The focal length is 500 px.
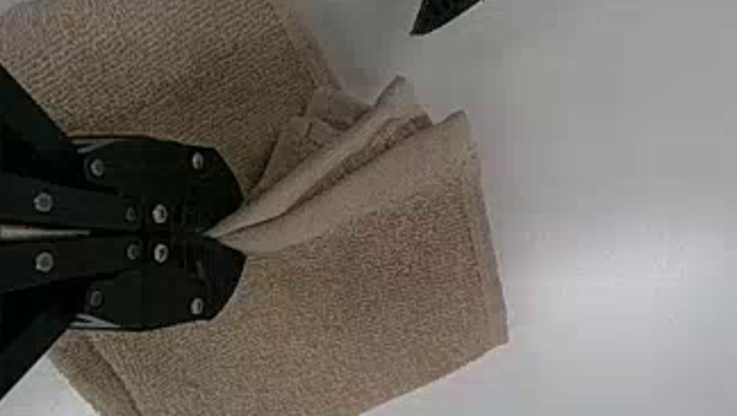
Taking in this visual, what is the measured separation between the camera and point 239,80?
0.656 ft

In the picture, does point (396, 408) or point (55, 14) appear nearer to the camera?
point (55, 14)

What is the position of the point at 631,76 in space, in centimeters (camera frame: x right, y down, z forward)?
(13.1, -6.6, 23.7)

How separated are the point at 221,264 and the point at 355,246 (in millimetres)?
54

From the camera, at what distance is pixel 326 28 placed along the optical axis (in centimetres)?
21.6

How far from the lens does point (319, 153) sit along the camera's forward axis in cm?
18.1

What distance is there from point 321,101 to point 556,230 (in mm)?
148

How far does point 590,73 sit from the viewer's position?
9.23 inches

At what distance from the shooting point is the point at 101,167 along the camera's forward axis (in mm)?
147

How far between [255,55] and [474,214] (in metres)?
0.108

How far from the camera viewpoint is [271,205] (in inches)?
7.13

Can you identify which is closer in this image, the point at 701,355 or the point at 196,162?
the point at 196,162

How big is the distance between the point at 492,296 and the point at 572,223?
0.248 ft

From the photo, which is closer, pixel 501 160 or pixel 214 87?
pixel 214 87

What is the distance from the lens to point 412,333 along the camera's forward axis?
224mm

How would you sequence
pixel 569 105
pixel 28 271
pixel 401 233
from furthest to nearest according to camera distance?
pixel 569 105
pixel 401 233
pixel 28 271

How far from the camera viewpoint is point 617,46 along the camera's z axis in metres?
0.231

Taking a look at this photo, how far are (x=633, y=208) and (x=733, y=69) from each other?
86 mm

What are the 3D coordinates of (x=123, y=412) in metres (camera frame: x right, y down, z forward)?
(-0.106, 0.090, 0.221)

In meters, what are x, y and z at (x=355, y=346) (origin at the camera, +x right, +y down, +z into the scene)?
(-0.005, 0.063, 0.223)

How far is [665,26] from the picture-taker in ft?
0.754

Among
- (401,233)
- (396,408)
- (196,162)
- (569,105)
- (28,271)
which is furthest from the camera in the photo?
(396,408)

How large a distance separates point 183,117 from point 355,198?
7.5 centimetres
